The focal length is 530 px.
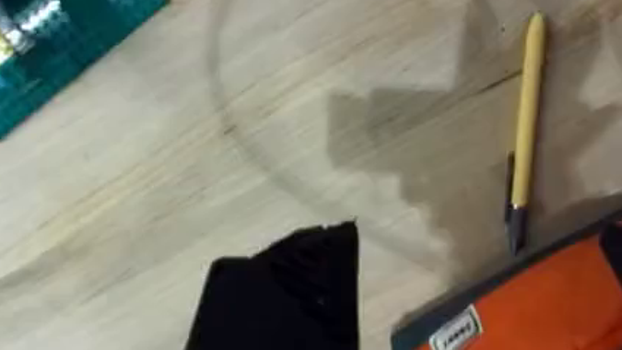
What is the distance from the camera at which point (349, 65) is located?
13.02 inches

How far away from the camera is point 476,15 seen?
0.310 meters

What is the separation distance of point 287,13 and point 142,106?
0.373 feet

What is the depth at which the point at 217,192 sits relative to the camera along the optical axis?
0.368m

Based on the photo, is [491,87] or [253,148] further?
[253,148]

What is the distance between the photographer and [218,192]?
1.207ft

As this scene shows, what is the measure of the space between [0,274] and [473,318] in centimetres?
34.4

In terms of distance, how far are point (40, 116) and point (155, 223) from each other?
104 millimetres

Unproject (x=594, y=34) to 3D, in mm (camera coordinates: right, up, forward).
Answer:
(165, 82, 299)

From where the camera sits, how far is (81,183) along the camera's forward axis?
38.5cm

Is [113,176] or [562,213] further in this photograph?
[113,176]

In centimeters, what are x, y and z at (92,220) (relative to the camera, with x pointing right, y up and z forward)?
(-15.3, -3.2, 39.1)

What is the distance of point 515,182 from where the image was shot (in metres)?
0.320

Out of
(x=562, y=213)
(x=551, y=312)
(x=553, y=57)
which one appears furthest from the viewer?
(x=562, y=213)

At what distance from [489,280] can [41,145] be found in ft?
1.038

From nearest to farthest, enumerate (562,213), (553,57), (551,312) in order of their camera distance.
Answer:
(551,312), (553,57), (562,213)

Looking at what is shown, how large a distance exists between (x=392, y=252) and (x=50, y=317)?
0.265 meters

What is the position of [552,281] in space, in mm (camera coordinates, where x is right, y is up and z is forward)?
(134, -59, 284)

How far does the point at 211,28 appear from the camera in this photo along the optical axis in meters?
0.342

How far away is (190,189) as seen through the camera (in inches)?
14.61

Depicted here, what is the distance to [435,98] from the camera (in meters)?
0.325

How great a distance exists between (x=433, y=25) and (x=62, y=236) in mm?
296

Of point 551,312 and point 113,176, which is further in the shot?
point 113,176
